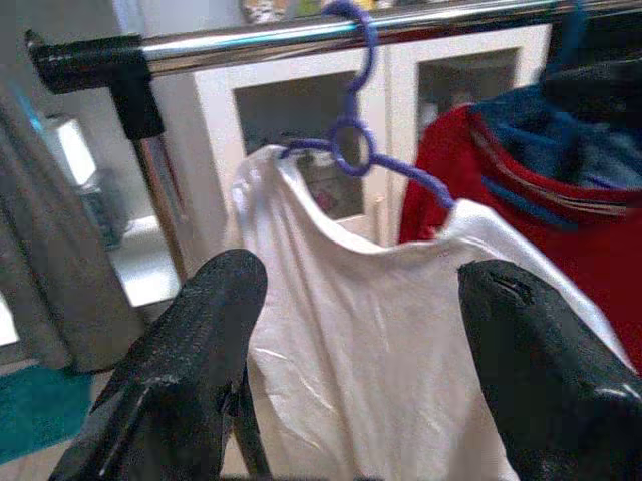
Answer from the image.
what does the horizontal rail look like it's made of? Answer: It looks like polished metal, probably chrome-plated or stainless steel.
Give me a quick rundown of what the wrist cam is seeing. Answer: A pale garment hangs on a purple hanger from a shiny rail, with the gripper's two black fingers in the foreground. Red and blue fabric hangs further along to the right. Behind the rail there's a white cabinet with glass-paned doors, and a grey curtain-like drape is on the left.
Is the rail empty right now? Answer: No, there are clothes hanging from it.
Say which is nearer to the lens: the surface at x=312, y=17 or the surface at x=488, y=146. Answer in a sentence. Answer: The surface at x=312, y=17 is nearer.
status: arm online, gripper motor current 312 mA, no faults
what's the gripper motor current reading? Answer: The gripper motor current is 312 mA.
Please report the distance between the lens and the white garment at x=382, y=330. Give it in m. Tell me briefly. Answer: Somewhere near 0.310 metres.
